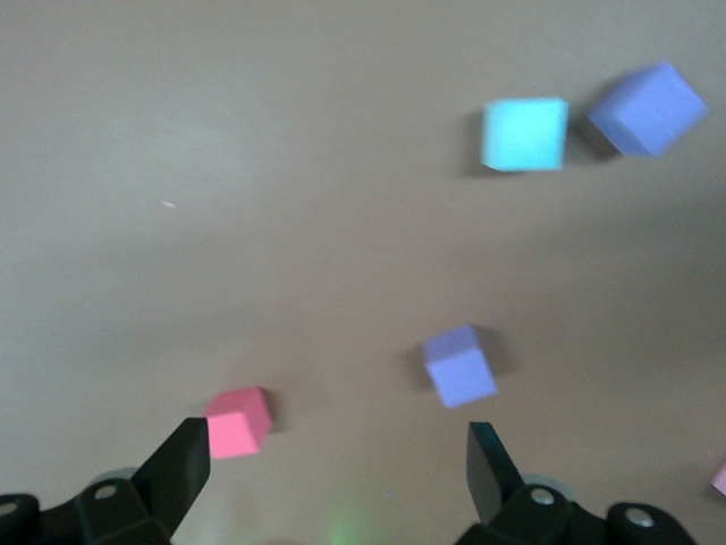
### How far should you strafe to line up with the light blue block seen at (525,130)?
That's 0.158 meters to the right.

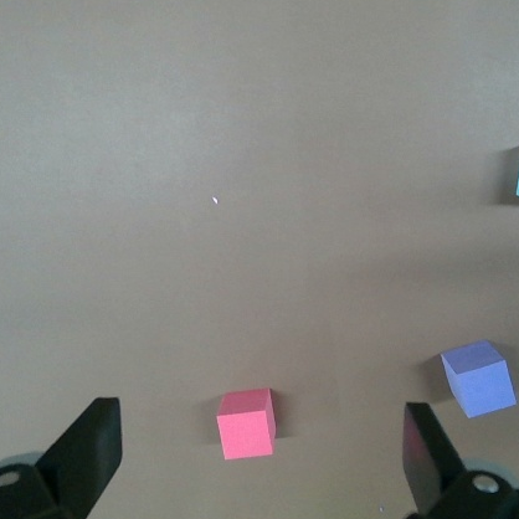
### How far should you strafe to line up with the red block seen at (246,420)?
That's 0.046 meters to the left.

